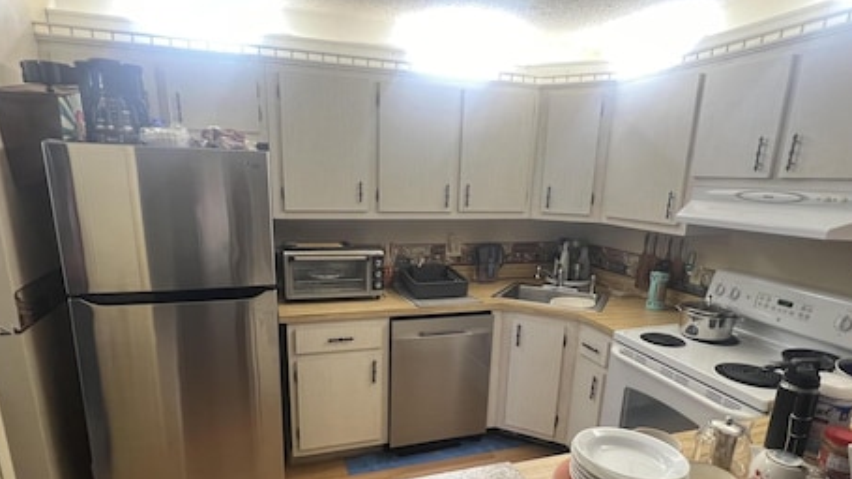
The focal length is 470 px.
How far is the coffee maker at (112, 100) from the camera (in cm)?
172.2
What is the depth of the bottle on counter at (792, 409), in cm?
91.4
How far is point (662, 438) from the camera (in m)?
0.95
